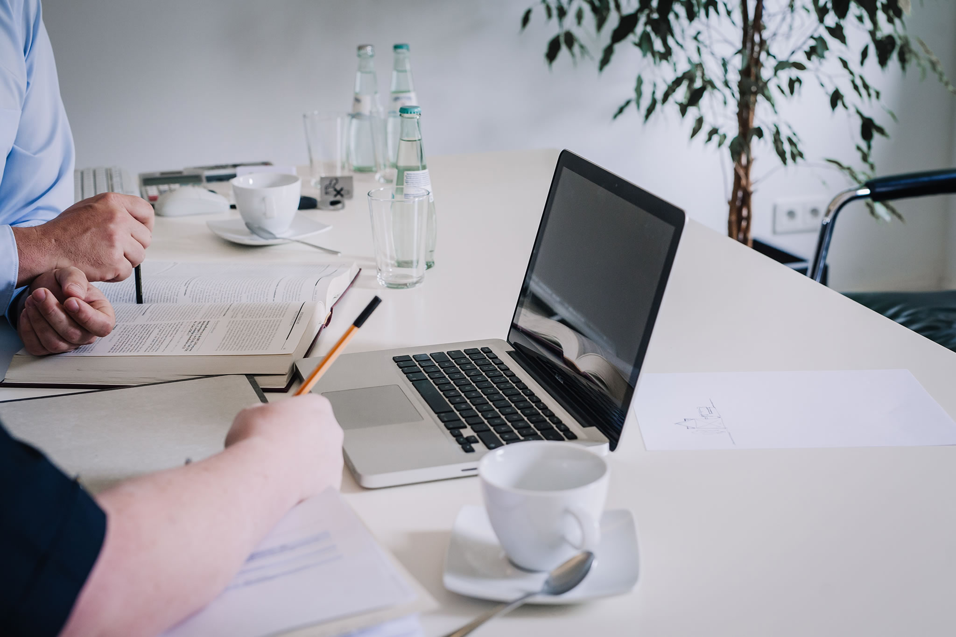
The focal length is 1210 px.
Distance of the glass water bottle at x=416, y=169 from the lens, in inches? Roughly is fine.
62
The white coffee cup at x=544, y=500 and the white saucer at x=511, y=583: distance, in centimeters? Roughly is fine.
7
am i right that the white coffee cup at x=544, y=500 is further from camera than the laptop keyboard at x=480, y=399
No
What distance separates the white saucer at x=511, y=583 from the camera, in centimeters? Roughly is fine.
84
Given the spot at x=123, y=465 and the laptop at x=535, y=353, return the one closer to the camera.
spot at x=123, y=465
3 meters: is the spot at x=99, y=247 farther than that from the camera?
No
